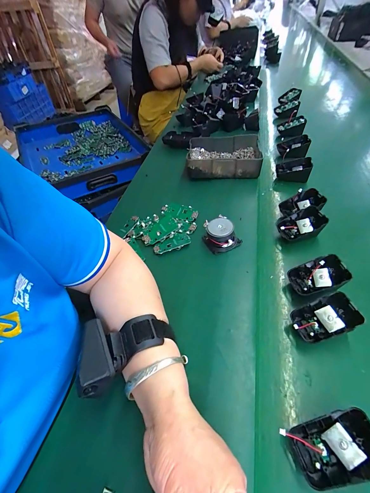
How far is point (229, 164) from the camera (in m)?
0.514
